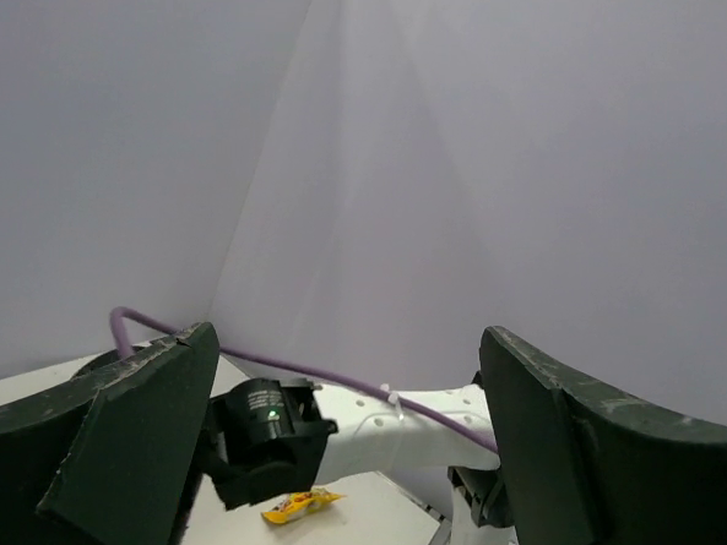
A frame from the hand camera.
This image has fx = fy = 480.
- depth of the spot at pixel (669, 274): 0.70 m
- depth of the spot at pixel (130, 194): 0.82 m
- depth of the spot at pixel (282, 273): 1.05 m
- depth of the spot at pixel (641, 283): 0.72 m
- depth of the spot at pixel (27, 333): 0.79 m
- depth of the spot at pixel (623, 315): 0.74 m
